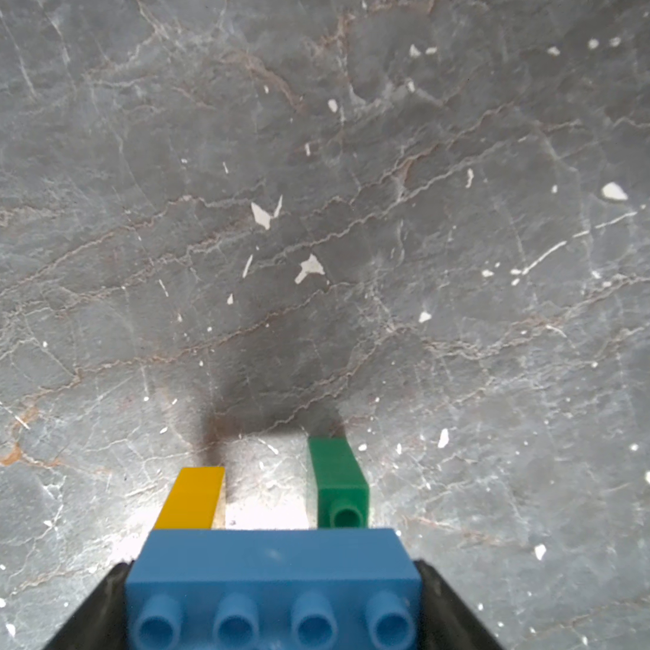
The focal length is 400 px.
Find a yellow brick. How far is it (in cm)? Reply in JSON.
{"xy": [197, 498], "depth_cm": 11.9}
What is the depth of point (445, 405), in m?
0.15
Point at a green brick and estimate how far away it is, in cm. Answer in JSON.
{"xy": [343, 486], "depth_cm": 11.7}
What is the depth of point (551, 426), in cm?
15.4
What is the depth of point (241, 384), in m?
0.15
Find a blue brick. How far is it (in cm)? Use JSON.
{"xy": [272, 618], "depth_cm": 8.4}
